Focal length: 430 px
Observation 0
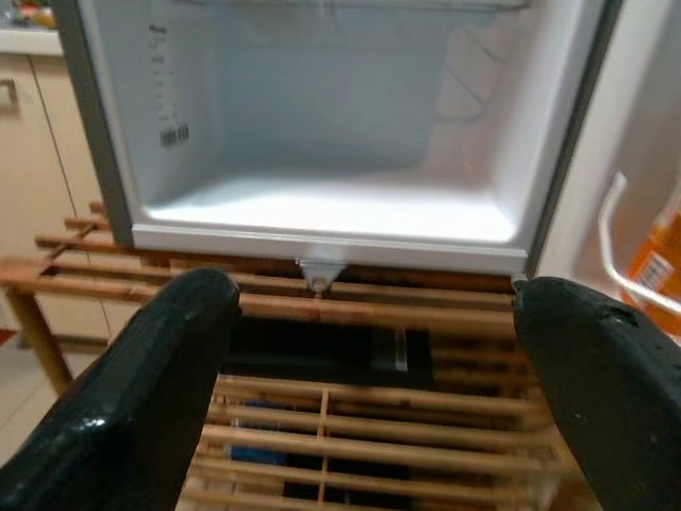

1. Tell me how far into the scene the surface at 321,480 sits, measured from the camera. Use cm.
The camera is 61.1 centimeters from the surface at 321,480.
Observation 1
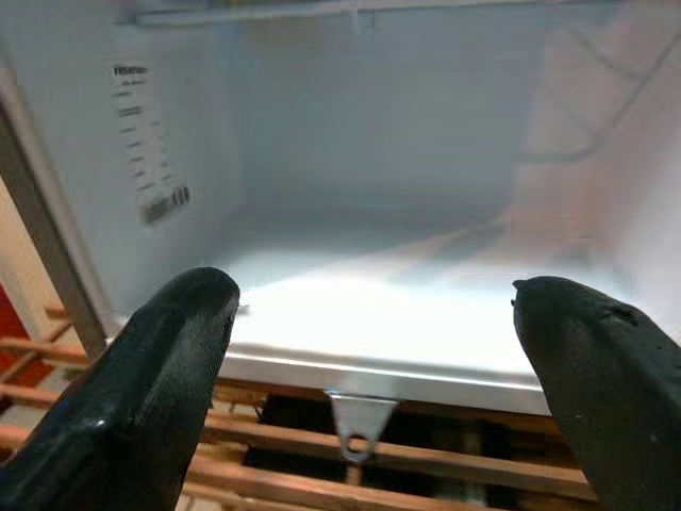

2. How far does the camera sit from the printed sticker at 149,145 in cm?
31.8 centimeters from the camera.
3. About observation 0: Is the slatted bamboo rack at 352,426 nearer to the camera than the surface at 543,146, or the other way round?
The surface at 543,146, by the look of it.
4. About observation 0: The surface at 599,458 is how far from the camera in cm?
The depth is 7.3 centimeters.
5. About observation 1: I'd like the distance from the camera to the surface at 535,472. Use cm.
Maybe 22.8 centimeters.
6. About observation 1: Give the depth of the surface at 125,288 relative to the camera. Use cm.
Roughly 30.5 centimeters from the viewpoint.
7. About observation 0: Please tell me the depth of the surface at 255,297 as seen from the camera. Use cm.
Approximately 36.7 centimeters.
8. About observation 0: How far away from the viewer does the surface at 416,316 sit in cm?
The camera is 34.6 centimeters from the surface at 416,316.
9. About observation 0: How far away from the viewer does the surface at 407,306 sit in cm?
Close to 36.7 centimeters.
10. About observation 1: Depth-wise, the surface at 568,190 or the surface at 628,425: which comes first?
Should be the surface at 628,425.
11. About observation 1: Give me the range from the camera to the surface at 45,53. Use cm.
Maybe 23.5 centimeters.
